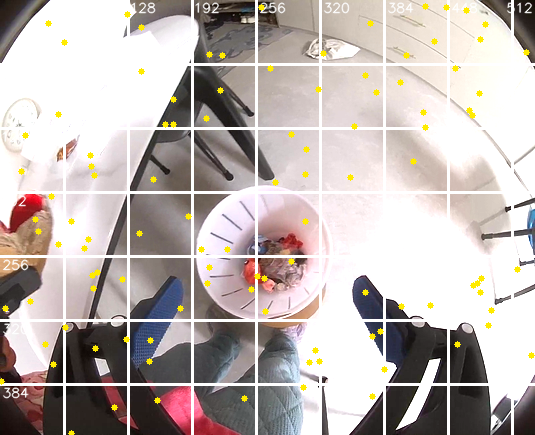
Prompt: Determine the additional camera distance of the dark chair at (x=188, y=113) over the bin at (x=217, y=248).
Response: 17 centimetres

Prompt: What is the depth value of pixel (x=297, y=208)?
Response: 41 centimetres

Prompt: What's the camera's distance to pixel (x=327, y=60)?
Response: 109 centimetres

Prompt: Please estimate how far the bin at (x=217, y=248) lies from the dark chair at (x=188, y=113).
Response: 49 centimetres

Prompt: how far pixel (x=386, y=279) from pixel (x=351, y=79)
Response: 120 centimetres

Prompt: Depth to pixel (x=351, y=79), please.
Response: 102 centimetres

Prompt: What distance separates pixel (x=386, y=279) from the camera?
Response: 76 centimetres

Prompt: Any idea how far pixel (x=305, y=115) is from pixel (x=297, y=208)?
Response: 83 centimetres

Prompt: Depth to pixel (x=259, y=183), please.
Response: 97 centimetres

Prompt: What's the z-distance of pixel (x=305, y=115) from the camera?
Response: 101 centimetres

